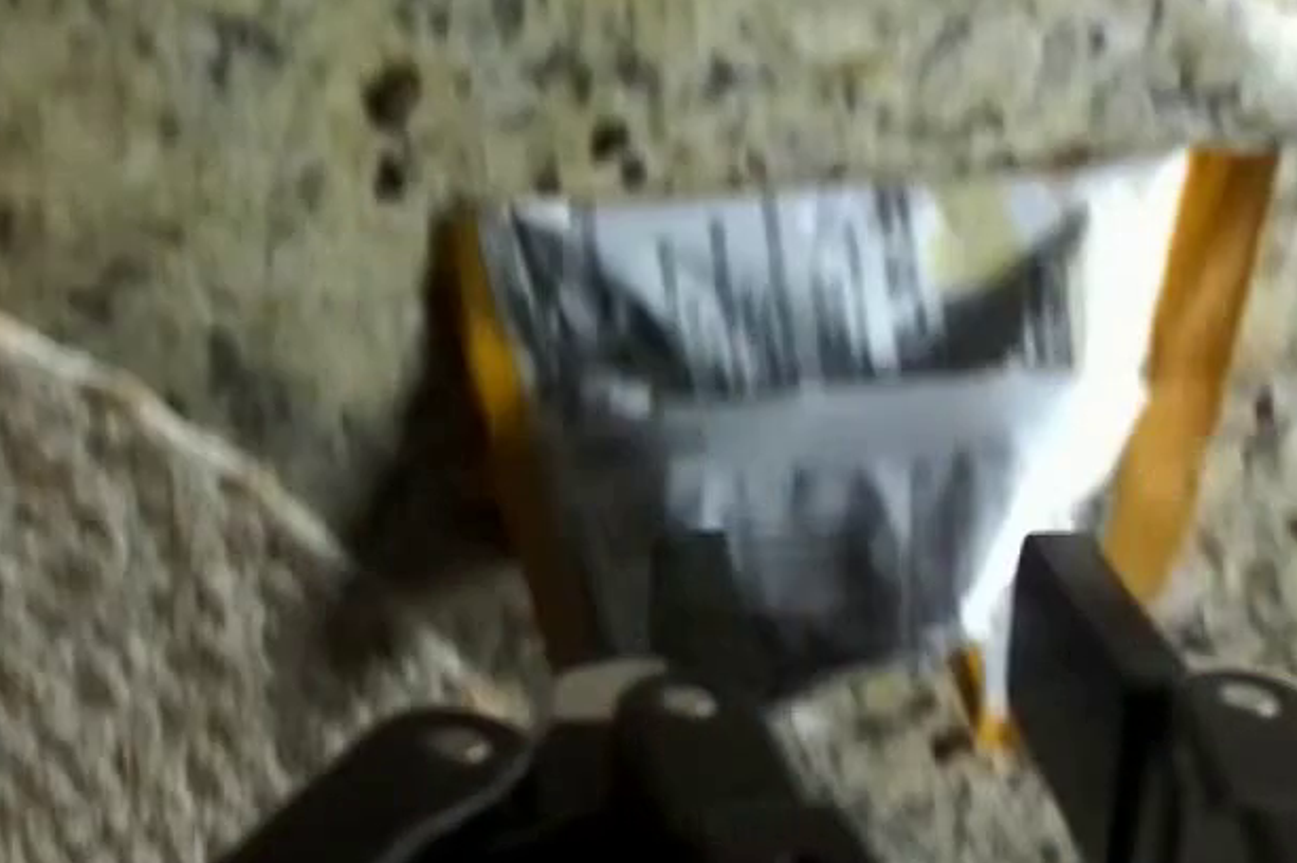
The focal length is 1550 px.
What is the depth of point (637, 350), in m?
0.213
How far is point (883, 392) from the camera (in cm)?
20.8
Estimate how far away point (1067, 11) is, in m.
0.206
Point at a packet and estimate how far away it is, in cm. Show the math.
Location: (826, 383)
Edges: (494, 489), (1205, 437)
Size in the image = sqrt((1205 - 494)^2 + (489 - 437)^2) = 713 px
Real size ≈ 10.5 cm
Distance = focal length * real size / size in the image = 1550 * 10.5 / 713 = 22.8 cm
